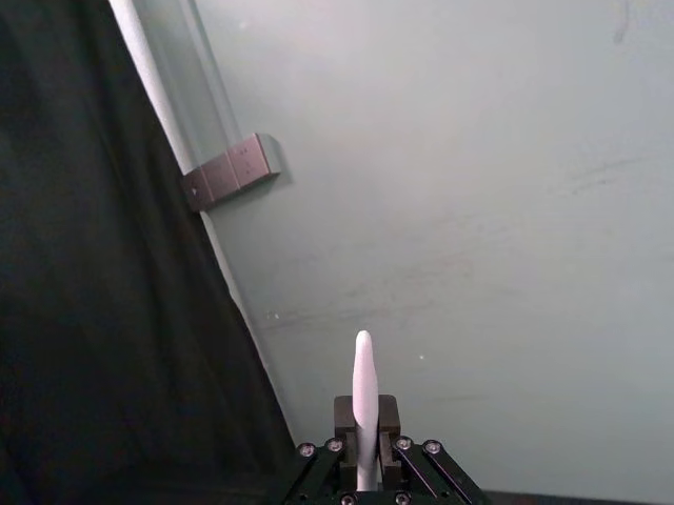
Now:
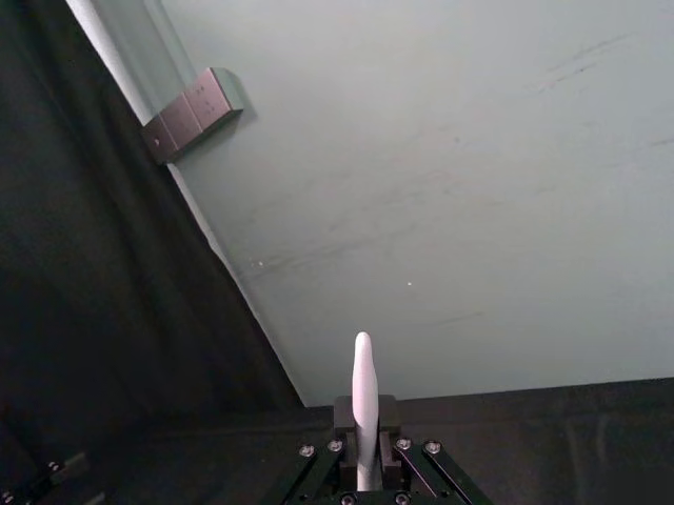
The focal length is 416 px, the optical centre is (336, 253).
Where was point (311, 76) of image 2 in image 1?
[348, 152]
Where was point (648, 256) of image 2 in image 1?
[658, 363]
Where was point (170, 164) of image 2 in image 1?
[203, 212]
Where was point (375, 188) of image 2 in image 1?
[397, 262]
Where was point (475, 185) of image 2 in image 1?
[494, 273]
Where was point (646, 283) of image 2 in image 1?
[655, 389]
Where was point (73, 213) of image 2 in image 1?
[106, 249]
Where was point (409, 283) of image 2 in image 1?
[420, 356]
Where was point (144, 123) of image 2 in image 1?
[185, 173]
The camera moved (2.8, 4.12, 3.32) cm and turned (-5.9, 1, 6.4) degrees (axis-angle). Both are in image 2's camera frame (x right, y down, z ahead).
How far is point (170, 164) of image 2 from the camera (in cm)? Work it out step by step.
Match in image 1: (203, 212)
Lens distortion: small
Corrected for the turn = (203, 212) rotated by (5.9, -1, -6.4) degrees = (187, 184)
Shift in y = 184 - 164 = 20 px
Pixels from centre = 184 - 253 = -69 px
Depth = (focal length · move down - pixels from centre · move ahead) / shift = (416 · 4.12 - (-69) · 3.32) / 20 = (1713.92 - (-229.08)) / 20 = 1943 / 20 = 97.2 cm
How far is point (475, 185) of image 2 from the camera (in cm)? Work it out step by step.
Match in image 1: (494, 273)
Lens distortion: small
Corrected for the turn = (494, 273) rotated by (5.9, -1, -6.4) degrees = (485, 213)
Shift in y = 213 - 185 = 28 px
Pixels from centre = 213 - 253 = -40 px
Depth = (focal length · move down - pixels from centre · move ahead) / shift = (416 · 4.12 - (-40) · 3.32) / 28 = (1713.92 - (-132.8)) / 28 = 1846.72 / 28 = 66.0 cm
